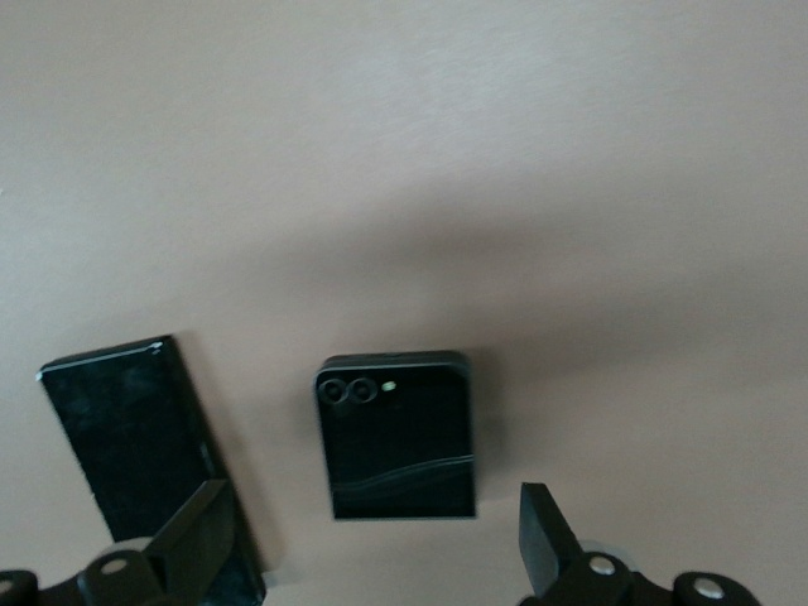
<question>gripper aperture needed for the black phone seen at (394, 409) (cm)? Digits only.</question>
<answer>6.9</answer>
